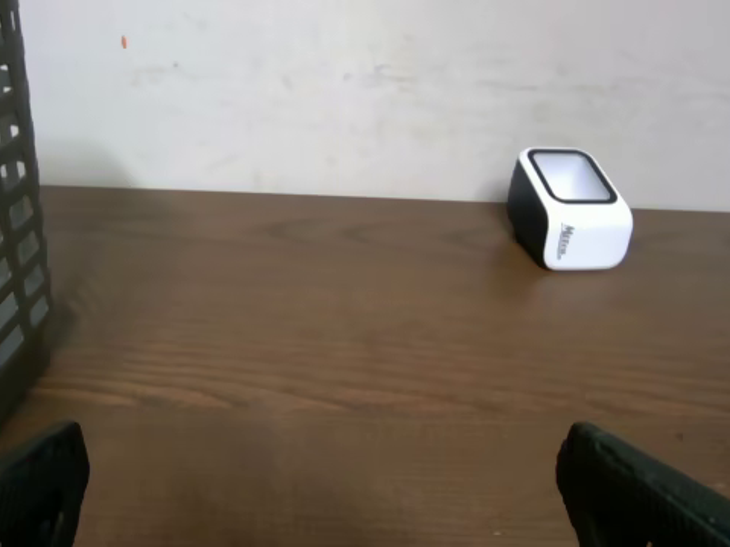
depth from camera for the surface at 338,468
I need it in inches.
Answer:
11.1in
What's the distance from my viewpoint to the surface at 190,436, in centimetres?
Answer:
28.8cm
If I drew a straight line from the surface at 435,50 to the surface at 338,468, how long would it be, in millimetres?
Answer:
444mm
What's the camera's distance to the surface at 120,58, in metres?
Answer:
0.510m
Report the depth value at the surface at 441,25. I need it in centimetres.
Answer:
52.6cm
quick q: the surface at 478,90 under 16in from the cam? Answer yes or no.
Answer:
No
